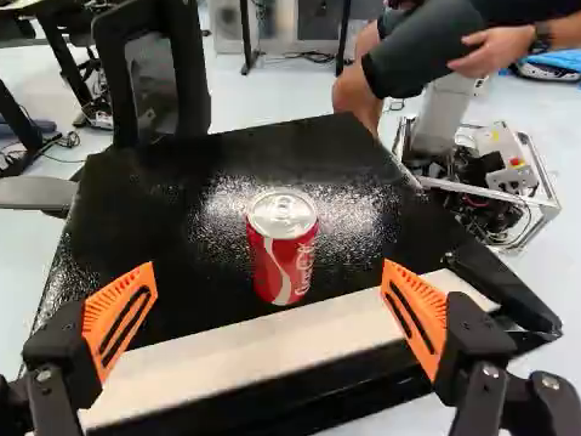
Wider than 10 cm? I mean the red can.
a: Yes
b: No
b
